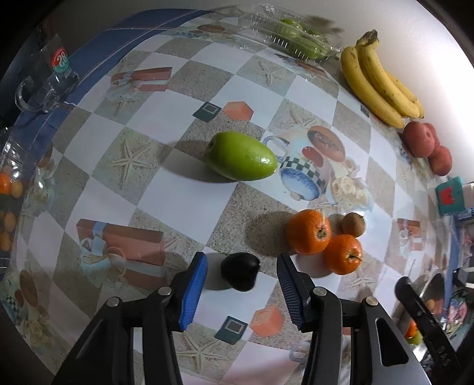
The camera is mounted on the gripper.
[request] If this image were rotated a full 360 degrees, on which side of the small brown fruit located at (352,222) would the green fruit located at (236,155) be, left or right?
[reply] left
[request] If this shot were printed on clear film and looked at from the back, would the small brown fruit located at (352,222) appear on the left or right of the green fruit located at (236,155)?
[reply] left
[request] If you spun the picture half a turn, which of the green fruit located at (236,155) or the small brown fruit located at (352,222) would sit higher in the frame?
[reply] the small brown fruit
